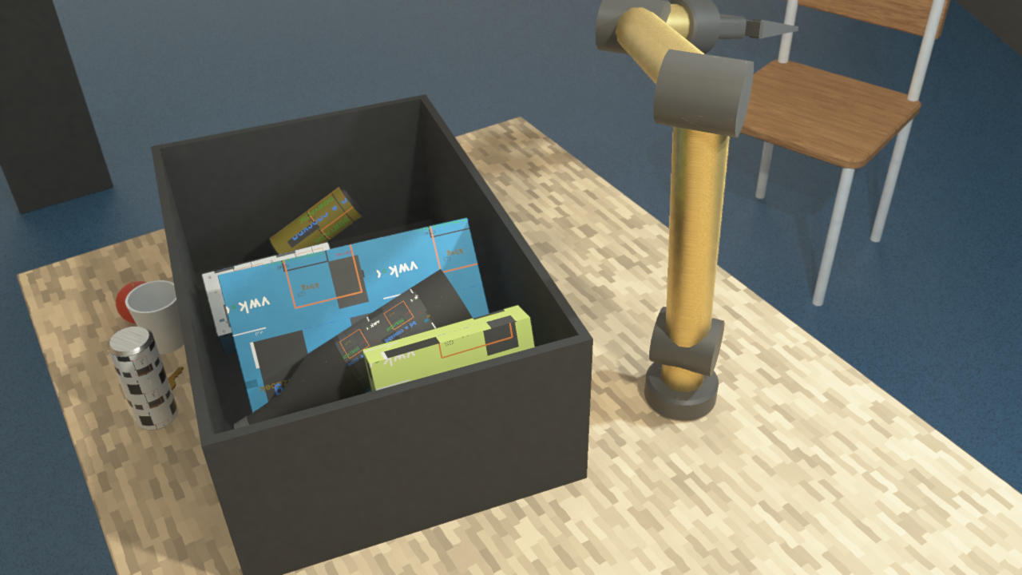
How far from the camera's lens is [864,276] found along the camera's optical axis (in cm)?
268.4

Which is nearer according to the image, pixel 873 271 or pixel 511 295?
pixel 511 295

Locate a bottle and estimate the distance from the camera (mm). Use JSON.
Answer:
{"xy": [345, 353], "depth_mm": 1091}

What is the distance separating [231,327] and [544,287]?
14.89 inches

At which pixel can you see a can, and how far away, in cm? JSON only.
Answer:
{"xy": [318, 223], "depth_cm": 135.3}

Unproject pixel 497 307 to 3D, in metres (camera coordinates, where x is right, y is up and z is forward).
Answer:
(-0.019, -0.027, 1.290)

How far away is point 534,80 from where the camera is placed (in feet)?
12.107

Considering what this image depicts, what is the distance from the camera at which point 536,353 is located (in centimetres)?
97.5

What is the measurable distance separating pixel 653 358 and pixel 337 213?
1.643 ft

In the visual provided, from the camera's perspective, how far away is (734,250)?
2794mm

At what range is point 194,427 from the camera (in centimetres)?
120.4

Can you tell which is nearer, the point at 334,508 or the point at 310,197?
the point at 334,508

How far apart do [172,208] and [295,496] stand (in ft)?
1.596

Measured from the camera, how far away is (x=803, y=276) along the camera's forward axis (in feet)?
8.825

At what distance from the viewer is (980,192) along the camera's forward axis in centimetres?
300.8

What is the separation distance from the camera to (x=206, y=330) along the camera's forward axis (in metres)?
1.343

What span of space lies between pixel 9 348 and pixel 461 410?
6.548 feet

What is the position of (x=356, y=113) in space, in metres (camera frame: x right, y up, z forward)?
(-0.227, 0.256, 1.397)

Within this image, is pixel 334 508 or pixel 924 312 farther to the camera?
pixel 924 312
